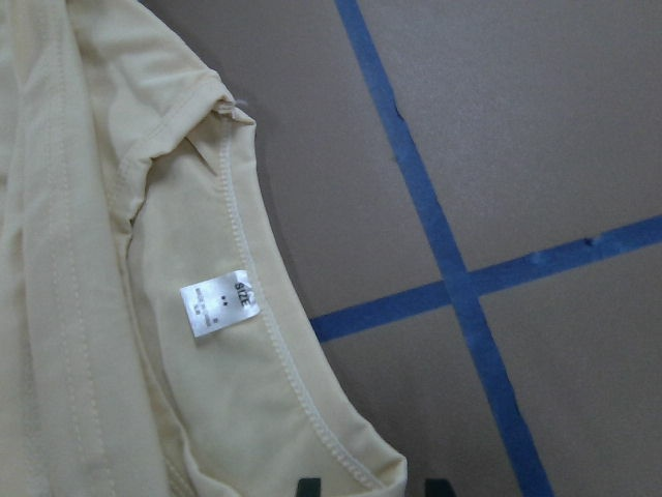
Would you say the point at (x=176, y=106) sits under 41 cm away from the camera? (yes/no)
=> yes
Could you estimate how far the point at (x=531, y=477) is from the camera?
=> approx. 15.8 cm
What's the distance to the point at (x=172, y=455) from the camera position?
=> approx. 17.3 cm
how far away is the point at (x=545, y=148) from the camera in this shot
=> approx. 19.7 cm
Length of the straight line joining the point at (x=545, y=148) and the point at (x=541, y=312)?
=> approx. 6.9 cm
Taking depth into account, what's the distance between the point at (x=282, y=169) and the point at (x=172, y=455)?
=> approx. 12.0 cm
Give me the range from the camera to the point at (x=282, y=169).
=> approx. 20.7 cm
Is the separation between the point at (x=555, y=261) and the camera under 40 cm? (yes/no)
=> yes
